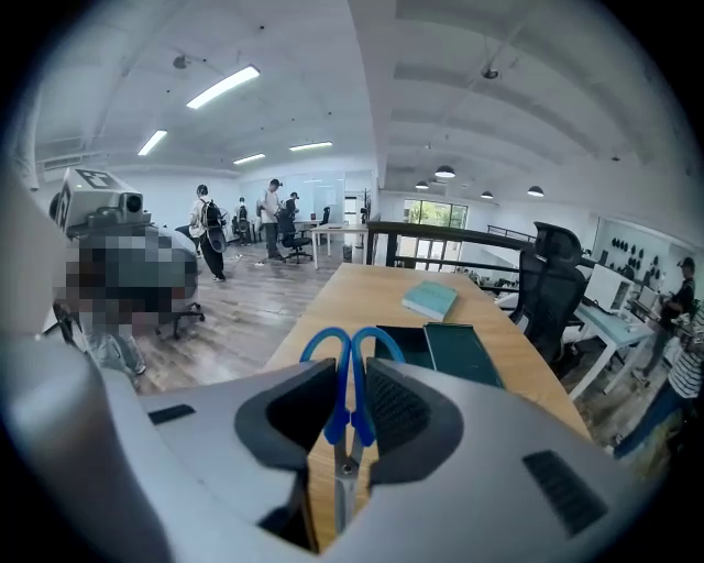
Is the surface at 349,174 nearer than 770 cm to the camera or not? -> yes
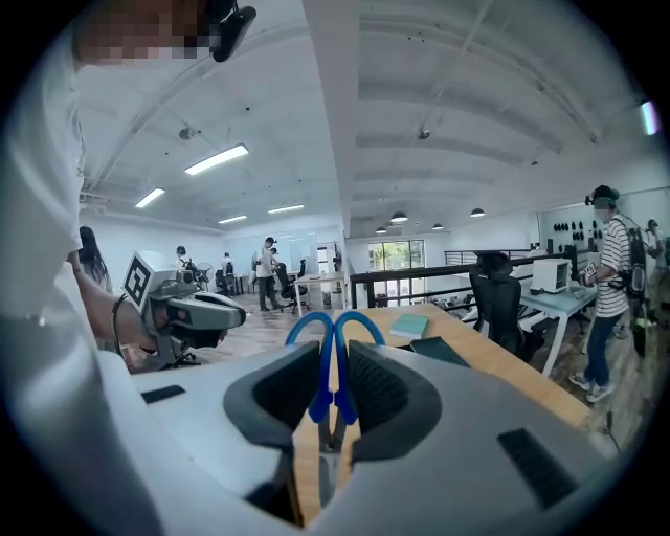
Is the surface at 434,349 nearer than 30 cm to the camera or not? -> no
